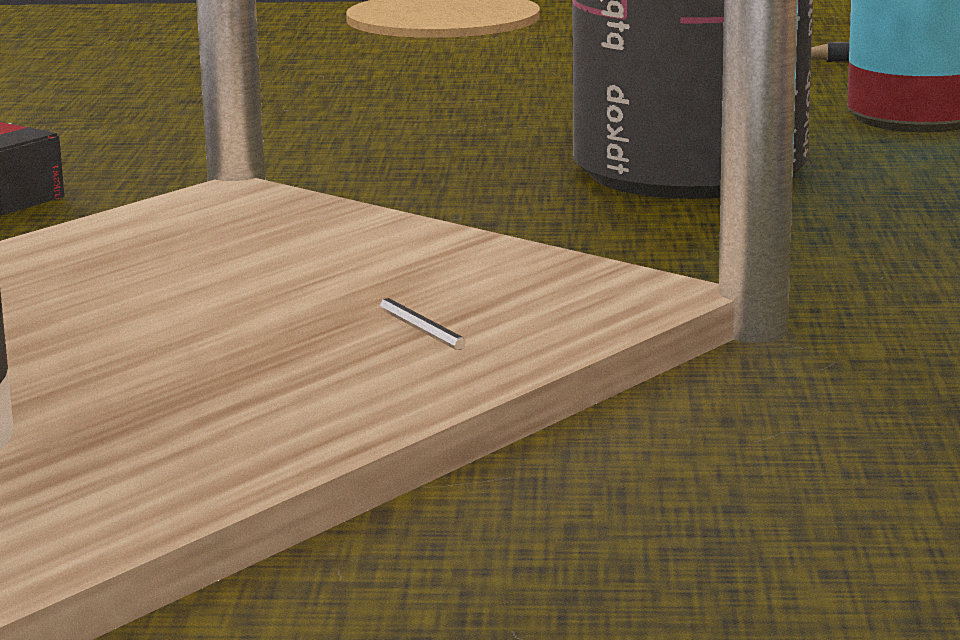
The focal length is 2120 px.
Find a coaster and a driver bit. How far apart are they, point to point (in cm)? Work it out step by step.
Coaster: at (442, 17), depth: about 99.7 cm
Driver bit: at (423, 324), depth: about 55.2 cm
Gap in the image plane: about 14.3 cm
Depth gap = 99.7 - 55.2 = 44.5 cm
Straight-line distance = sqrt(gap in the image plane^2 + depth gap^2) = sqrt(14.3^2 + 44.5^2) = 46.7 cm
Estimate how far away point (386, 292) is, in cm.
58.6
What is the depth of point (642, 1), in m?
0.687
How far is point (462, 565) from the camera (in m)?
0.447
